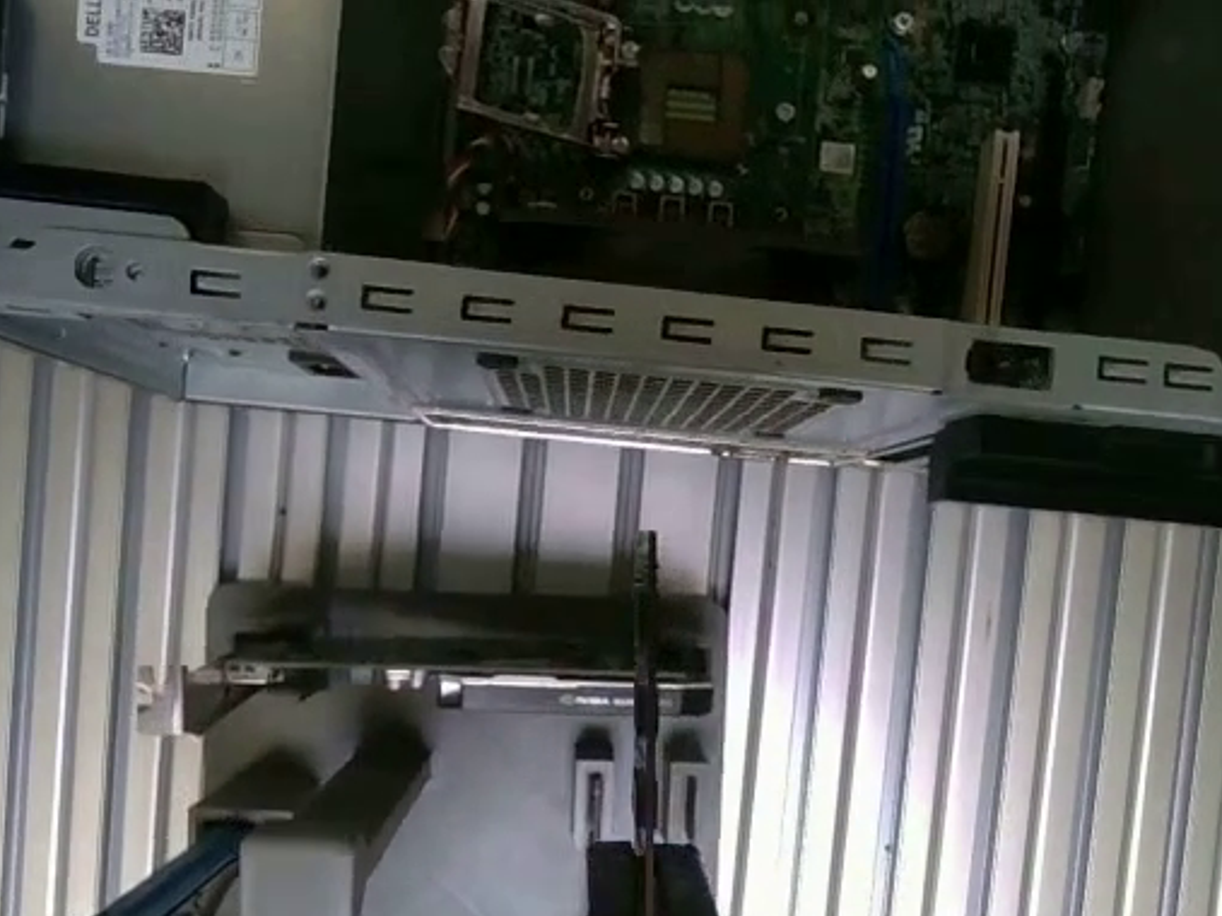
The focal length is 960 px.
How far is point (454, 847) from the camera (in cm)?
37.7
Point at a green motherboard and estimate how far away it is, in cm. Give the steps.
Pixel: (813, 124)
Edge pixels: (454, 151), (1093, 151)
Apparent span = 1093 − 454 = 639 px
Real span ≈ 24.5 cm
Distance = focal length × real span ÷ apparent span = 960 × 24.5 ÷ 639 = 36.8 cm
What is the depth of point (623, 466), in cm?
37.7
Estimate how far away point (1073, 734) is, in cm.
38.7
